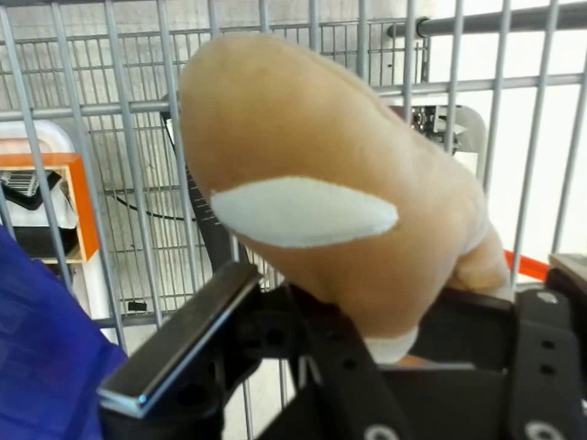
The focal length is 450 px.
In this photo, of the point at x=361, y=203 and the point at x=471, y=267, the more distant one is the point at x=471, y=267.
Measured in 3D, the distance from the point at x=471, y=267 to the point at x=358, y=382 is 3.2 in.
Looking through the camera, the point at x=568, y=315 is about 4.6 in away.
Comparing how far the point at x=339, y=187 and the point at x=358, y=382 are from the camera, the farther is the point at x=339, y=187.
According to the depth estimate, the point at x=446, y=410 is 3.4 in from the camera.
